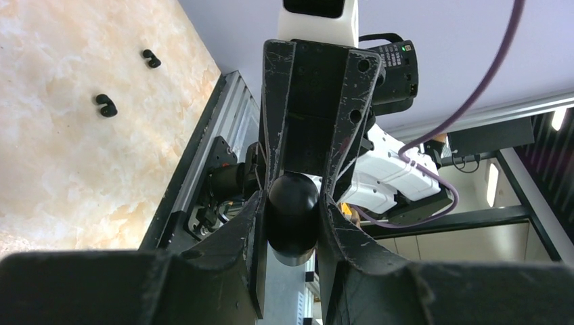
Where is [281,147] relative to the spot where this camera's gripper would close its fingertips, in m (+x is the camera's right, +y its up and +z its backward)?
(-0.006, 0.029, -0.041)

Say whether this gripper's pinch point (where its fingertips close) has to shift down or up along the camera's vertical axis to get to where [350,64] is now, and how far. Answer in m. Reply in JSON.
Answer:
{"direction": "up", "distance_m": 0.083}

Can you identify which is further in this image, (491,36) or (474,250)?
(474,250)

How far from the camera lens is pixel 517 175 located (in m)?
4.051

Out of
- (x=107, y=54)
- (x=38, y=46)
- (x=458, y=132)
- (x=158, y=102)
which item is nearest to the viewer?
(x=38, y=46)

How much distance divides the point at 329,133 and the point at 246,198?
0.260 m

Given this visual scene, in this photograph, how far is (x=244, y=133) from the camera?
655 millimetres

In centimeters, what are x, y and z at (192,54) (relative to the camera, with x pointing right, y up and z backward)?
(-18.2, 19.8, -53.4)

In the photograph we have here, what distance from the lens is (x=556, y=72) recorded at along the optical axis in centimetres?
62.9

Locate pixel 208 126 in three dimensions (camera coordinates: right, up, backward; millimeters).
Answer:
(-155, 67, -543)

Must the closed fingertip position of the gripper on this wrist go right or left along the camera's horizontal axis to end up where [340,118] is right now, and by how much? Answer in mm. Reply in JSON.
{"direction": "right", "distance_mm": 32}

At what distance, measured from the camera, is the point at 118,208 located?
1.085 feet

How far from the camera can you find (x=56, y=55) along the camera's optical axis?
29.8cm

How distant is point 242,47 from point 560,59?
0.671 metres

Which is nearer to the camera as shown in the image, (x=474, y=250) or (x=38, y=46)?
(x=38, y=46)

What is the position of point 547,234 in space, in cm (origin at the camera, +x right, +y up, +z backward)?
(324.5, -91.2, -366.3)

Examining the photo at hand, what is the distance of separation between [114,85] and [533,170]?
16.775 ft

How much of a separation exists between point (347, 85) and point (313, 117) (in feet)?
0.121

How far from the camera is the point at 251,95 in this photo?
2.430 ft

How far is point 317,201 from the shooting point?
131 mm

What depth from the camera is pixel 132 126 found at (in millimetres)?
372

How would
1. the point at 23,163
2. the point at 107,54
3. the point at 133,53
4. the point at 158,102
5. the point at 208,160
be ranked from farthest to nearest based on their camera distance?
the point at 208,160, the point at 158,102, the point at 133,53, the point at 107,54, the point at 23,163

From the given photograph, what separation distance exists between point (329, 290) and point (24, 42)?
35.6 centimetres

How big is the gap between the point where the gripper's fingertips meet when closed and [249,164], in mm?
306

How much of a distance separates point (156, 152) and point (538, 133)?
15.796ft

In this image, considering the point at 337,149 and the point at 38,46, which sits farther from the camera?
the point at 38,46

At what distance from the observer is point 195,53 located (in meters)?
0.545
